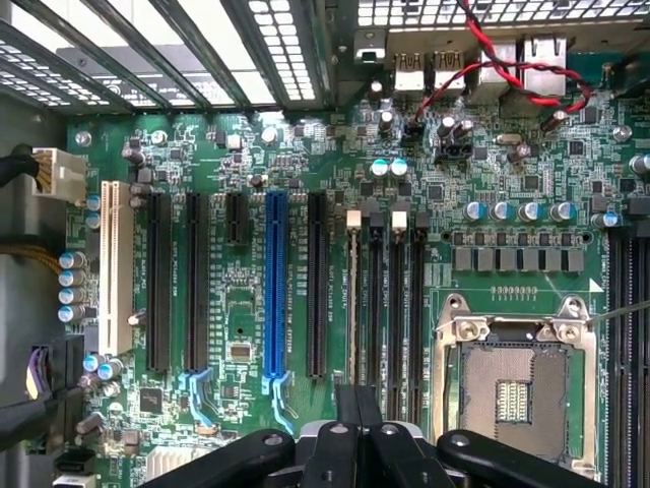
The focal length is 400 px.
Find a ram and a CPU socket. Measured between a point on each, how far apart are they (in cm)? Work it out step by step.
Ram: pixel (353, 305), depth ≈ 19.6 cm
CPU socket: pixel (514, 382), depth ≈ 19.2 cm
Offset in the image plane ≈ 8.6 cm
Depth offset = 19.6 - 19.2 = 0.4 cm
Distance = √(offset in the image plane² + depth offset²) = √(8.6² + 0.4²) = 8.6 cm
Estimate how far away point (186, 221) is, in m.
0.202
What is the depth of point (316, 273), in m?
0.194
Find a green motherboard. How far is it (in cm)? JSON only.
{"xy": [508, 182], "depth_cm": 19.4}
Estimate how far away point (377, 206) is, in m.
0.196
